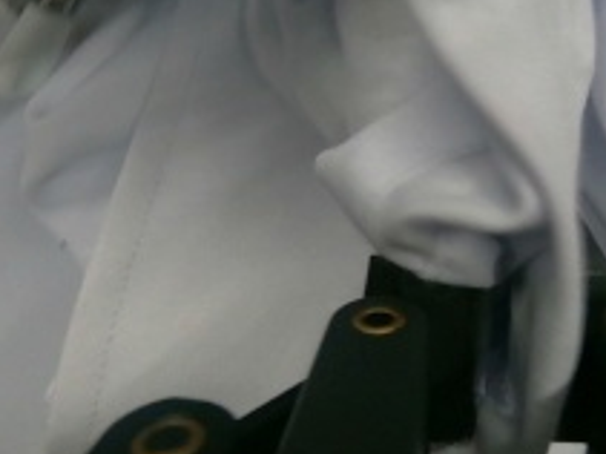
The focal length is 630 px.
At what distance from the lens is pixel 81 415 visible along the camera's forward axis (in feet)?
0.467

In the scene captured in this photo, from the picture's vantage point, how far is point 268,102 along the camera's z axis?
0.446 ft

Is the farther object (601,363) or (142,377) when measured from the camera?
(142,377)

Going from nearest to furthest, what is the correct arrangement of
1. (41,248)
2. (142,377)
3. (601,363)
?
1. (601,363)
2. (142,377)
3. (41,248)

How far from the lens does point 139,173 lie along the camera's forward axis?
0.461 feet

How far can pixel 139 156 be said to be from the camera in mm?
141

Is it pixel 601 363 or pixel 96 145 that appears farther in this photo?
pixel 96 145

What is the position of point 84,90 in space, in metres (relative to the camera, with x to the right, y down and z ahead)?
(-0.046, -0.030, 0.145)

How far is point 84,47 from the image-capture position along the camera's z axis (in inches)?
5.79

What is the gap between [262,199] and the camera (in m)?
0.137

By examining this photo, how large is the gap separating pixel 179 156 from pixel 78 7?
39 millimetres

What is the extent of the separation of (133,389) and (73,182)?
4.7 cm

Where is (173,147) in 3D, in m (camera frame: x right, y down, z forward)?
(-0.027, -0.017, 0.140)

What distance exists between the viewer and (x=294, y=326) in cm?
13.6

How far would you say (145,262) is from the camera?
0.138 meters

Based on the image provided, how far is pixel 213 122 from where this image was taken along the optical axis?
13.9 centimetres

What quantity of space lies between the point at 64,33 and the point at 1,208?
0.045 metres

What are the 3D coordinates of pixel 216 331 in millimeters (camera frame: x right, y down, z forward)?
(-17, 22, 136)

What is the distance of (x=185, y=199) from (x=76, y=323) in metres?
0.038

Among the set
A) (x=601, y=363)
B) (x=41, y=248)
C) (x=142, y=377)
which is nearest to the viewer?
(x=601, y=363)

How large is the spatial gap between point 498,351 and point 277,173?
70 mm

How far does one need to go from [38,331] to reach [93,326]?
23 millimetres

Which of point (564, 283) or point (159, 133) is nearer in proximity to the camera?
point (564, 283)
